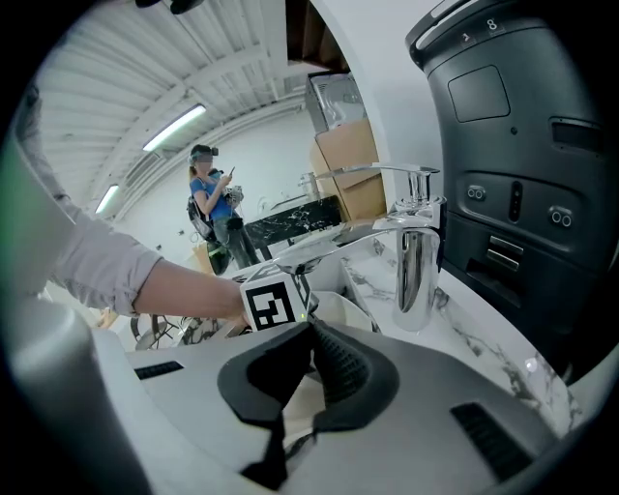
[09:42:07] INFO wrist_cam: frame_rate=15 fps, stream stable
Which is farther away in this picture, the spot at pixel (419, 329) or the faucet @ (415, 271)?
Between the faucet @ (415, 271) and the spot at pixel (419, 329), the one that lies farther from the camera is the spot at pixel (419, 329).
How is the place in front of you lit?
Brightly, with ceiling strip lights
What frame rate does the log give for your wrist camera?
15 fps
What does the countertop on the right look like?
It is white with dark marble-like veining.
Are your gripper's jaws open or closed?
The tips of the jaws look closed or nearly closed.
